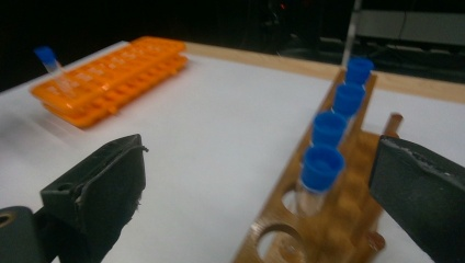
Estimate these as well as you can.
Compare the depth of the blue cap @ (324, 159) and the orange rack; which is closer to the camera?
The blue cap
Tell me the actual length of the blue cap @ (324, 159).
~2.0 cm
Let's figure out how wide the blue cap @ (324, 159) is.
~1.4 cm
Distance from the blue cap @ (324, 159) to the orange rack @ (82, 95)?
~34.9 cm
